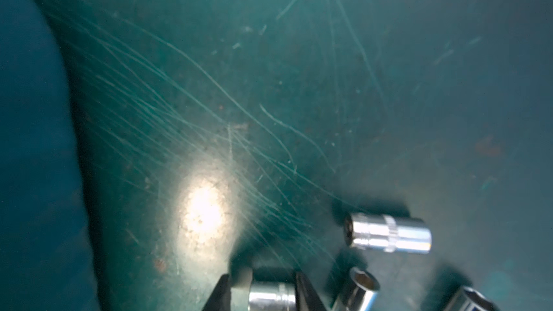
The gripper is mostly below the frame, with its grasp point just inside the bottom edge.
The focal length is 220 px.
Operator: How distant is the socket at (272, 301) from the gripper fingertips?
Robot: Approximately 0.009 m
